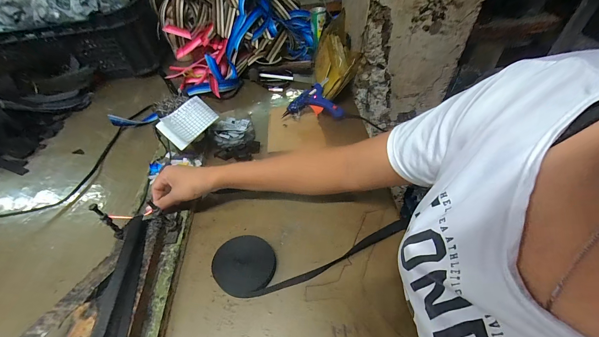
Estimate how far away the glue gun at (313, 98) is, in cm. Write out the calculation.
Opposite edges: (282, 115), (344, 116)
True size ≈ 14.6 cm
Size in the image = √((344 − 282)² + (116 − 115)²) = 62 px
Focal length ≈ 250 px
Distance = focal length × true size ÷ size in the image = 250 × 14.6 ÷ 62 = 58.9 cm
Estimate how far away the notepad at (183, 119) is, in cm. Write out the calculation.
Opposite edges: (167, 138), (205, 103)
True size ≈ 10.0 cm
Size in the image = √((205 − 167)² + (138 − 103)²) = 52 px
Distance = focal length × true size ÷ size in the image = 250 × 10.0 ÷ 52 = 48.1 cm
